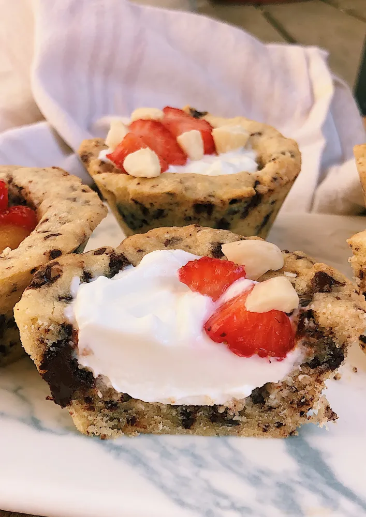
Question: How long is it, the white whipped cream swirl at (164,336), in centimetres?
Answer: Around 4.8 centimeters, longest side.

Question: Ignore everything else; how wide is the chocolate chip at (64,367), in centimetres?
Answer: Maybe 1.1 centimeters.

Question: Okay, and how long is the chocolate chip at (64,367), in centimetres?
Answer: I make the chocolate chip at (64,367) about 1.8 centimeters.

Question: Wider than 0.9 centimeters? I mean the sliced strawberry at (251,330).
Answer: yes

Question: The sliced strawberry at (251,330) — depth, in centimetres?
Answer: Depth: 16.4 centimeters.

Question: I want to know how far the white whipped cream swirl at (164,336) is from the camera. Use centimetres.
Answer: Looks like 16.4 centimeters.

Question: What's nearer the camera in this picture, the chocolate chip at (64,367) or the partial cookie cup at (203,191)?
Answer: The chocolate chip is closest.

